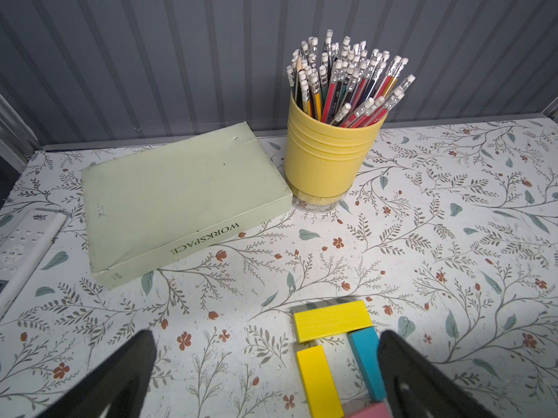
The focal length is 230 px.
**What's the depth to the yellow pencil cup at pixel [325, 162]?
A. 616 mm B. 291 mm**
B. 291 mm

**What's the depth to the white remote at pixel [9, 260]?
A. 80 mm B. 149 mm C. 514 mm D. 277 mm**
D. 277 mm

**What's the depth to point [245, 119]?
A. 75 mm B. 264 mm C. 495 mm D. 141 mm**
C. 495 mm

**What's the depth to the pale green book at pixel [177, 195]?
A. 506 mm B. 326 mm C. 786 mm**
B. 326 mm

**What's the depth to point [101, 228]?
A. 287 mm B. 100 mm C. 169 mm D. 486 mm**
A. 287 mm

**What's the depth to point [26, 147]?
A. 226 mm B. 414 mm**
B. 414 mm

